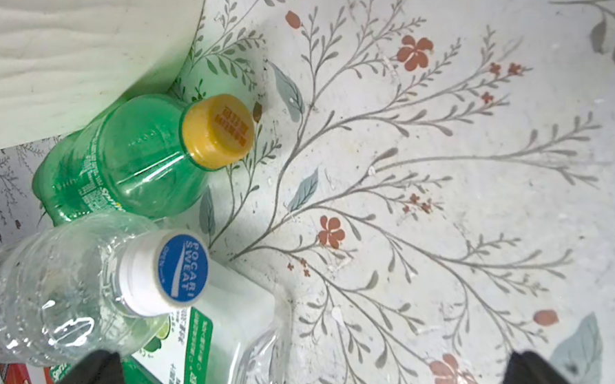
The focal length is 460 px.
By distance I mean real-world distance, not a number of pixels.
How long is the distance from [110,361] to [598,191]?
0.148m

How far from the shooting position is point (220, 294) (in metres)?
0.244

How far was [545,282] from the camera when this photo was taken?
17.2cm

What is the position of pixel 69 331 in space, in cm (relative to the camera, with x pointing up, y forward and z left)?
(-5.1, 20.2, 9.7)

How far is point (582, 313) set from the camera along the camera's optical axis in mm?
167

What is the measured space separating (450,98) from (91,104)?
0.594 feet

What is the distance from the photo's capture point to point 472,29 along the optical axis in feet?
0.536

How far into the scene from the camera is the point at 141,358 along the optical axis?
279 mm

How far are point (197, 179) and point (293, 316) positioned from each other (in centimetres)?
8.5

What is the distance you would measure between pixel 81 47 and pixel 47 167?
0.098m

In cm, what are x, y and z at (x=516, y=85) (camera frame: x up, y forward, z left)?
(3.6, 15.9, -7.4)

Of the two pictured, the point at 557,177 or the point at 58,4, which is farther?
the point at 58,4

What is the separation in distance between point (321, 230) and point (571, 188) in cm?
11.3

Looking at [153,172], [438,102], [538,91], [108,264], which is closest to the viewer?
[538,91]

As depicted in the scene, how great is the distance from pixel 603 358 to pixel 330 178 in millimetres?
121

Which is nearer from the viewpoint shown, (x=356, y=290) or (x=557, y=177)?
(x=557, y=177)

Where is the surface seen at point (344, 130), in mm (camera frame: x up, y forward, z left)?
(28, 209, -16)

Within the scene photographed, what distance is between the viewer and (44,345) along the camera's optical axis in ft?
0.692

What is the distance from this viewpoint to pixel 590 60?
5.64 inches

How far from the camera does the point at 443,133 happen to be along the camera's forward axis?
180mm

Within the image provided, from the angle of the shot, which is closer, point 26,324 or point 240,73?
point 26,324

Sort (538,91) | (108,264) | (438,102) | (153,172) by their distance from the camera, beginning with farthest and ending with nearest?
(153,172), (108,264), (438,102), (538,91)

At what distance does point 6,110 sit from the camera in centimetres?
20.3
